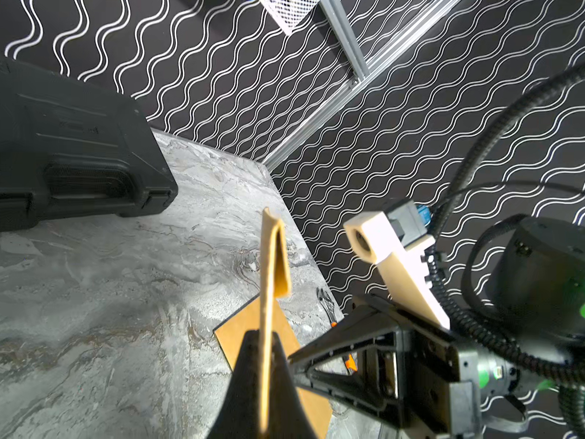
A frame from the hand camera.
farther item, the spot at <285, 362> vs the spot at <61, 288> = spot at <61, 288>
the spot at <499, 361> z distance from camera (mm) = 197
the spot at <327, 121> camera depth (mm) = 820
the spot at <197, 296> distance from viewpoint (mm) = 364
the spot at <400, 244> depth (mm) = 197
the spot at <215, 330> range from camera (mm) = 362
